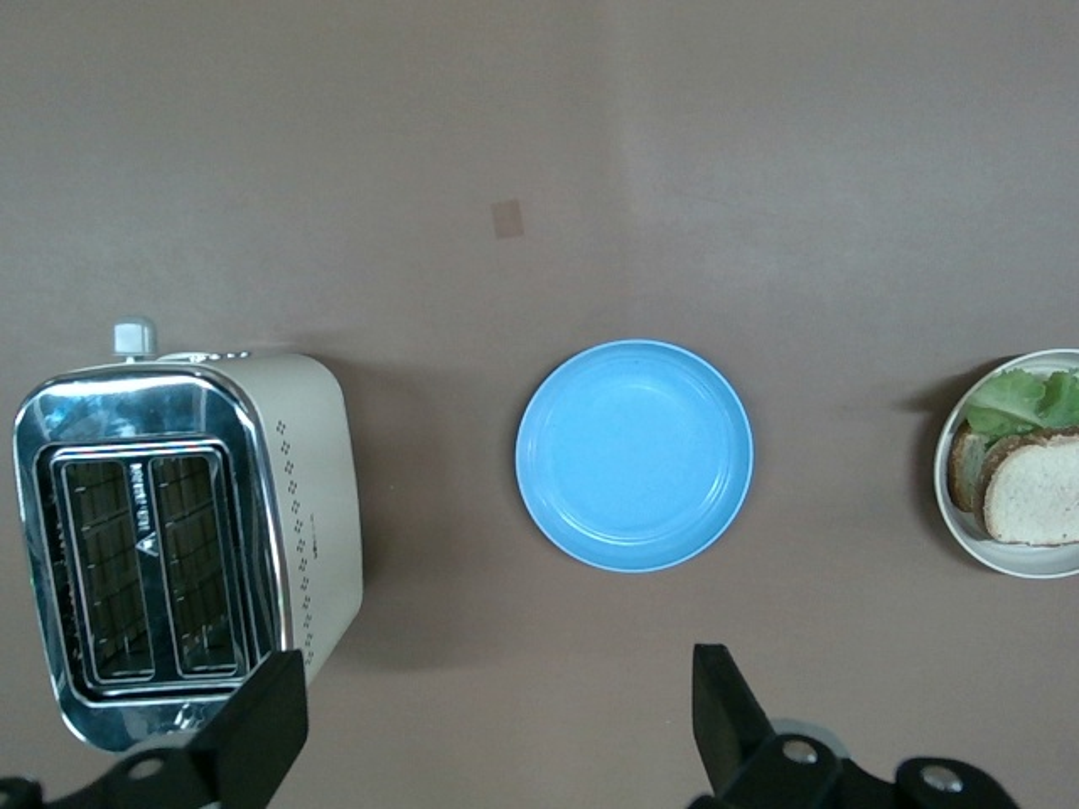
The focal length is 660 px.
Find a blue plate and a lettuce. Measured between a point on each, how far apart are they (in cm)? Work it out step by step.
Blue plate: at (634, 439), depth: about 56.0 cm
Lettuce: at (1017, 403), depth: about 52.9 cm
Offset across the image: about 31.1 cm
Depth offset = 56.0 - 52.9 = 3.1 cm
Total distance = sqrt(offset across the image^2 + depth offset^2) = sqrt(31.1^2 + 3.1^2) = 31.3 cm
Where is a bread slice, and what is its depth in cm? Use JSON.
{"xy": [1029, 489], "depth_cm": 52.7}
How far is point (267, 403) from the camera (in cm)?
40.8
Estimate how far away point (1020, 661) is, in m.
0.595
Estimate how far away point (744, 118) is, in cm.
53.5
